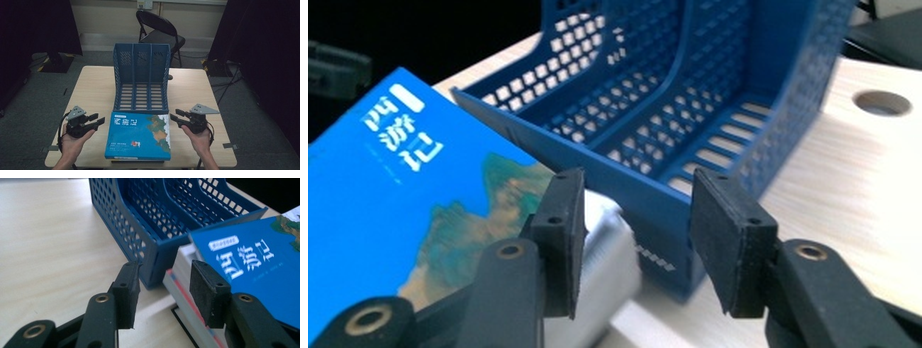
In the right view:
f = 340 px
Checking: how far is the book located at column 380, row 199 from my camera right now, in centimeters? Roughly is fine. That's 19 cm.
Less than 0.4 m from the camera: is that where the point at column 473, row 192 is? yes
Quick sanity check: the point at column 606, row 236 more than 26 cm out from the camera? no
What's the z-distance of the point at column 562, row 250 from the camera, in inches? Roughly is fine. It's about 3 in away.
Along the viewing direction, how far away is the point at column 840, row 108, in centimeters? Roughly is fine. It's about 36 cm away.
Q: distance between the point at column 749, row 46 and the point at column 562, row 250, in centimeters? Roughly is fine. About 35 cm.
